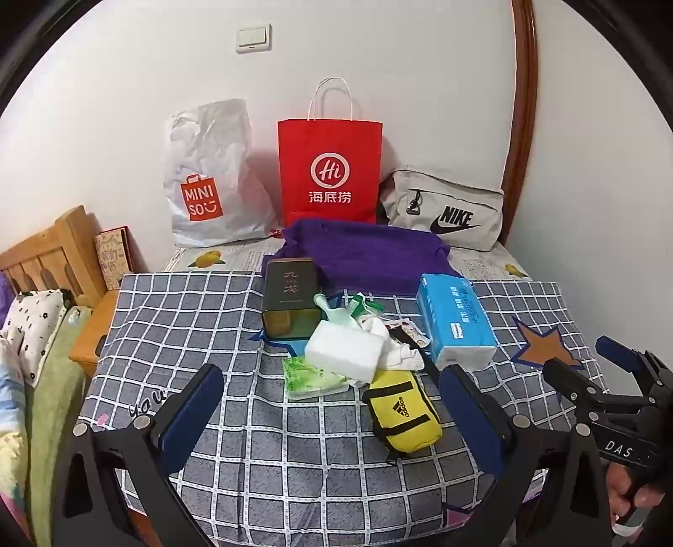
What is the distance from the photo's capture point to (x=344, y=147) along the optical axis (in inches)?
19.55

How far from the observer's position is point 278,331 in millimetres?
355

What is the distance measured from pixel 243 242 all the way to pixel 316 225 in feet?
0.587

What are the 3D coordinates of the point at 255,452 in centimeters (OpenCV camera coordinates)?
(-8.2, 17.2, 23.2)

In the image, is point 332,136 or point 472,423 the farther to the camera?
point 332,136

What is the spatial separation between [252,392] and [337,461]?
12.7 centimetres

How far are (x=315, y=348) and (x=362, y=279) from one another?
0.635 feet

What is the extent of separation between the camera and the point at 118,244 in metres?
0.630

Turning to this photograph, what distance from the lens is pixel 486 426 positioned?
0.206ft

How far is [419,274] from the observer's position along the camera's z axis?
0.490m

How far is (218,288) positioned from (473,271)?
53.8 cm

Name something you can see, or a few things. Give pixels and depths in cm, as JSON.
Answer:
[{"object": "purple towel", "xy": [362, 257], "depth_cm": 53.4}, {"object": "yellow pouch", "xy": [402, 415], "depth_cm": 26.2}, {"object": "grey waist bag", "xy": [446, 211], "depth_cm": 56.3}, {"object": "blue tissue pack", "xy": [457, 320], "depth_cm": 32.4}, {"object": "dark tin", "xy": [290, 299], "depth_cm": 34.1}, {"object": "red paper bag", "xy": [330, 168], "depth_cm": 52.8}]

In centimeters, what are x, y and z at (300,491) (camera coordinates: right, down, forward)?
(-3.1, 19.9, 20.1)

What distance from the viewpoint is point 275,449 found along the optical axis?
0.764 ft

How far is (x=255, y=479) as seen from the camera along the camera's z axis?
0.211m

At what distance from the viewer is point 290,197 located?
0.574 m

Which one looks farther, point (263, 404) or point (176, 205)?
point (176, 205)

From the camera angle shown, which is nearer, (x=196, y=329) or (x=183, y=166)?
(x=196, y=329)
